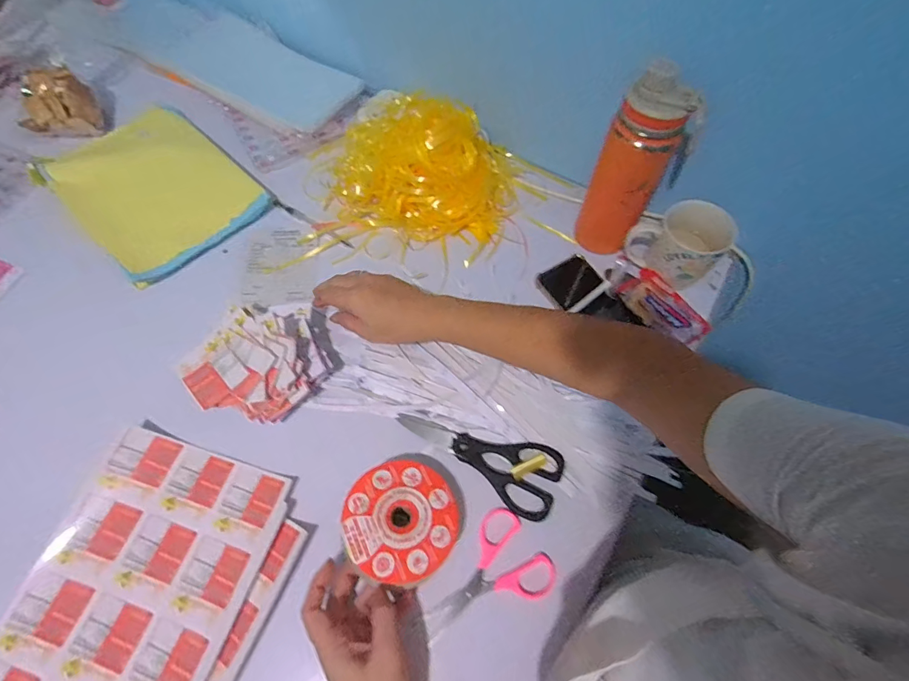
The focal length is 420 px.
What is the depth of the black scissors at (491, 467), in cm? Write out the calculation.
Opposite edges: (397, 419), (564, 472)
True size across the line of sight ~ 19.1 cm
Apparent size = sqrt((564 - 397)**2 + (472 - 419)**2) = 175 px
Distance = focal length * true size / apparent size = 420 * 19.1 / 175 = 45.8 cm
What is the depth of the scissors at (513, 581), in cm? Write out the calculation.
Opposite edges: (424, 616), (554, 563)
True size across the line of sight ~ 13.8 cm
Apparent size = sqrt((554 - 424)**2 + (616 - 563)**2) = 140 px
Distance = focal length * true size / apparent size = 420 * 13.8 / 140 = 41.4 cm
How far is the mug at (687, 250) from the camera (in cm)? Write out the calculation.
Opposite edges: (716, 205), (651, 270)
True size across the line of sight ~ 11.8 cm
Apparent size = sqrt((716 - 651)**2 + (270 - 205)**2) = 92 px
Distance = focal length * true size / apparent size = 420 * 11.8 / 92 = 53.9 cm
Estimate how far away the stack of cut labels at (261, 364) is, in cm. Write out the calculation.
Opposite edges: (181, 366), (343, 366)
True size across the line of sight ~ 18.6 cm
Apparent size = 343 - 181 = 162 px
Distance = focal length * true size / apparent size = 420 * 18.6 / 162 = 48.2 cm
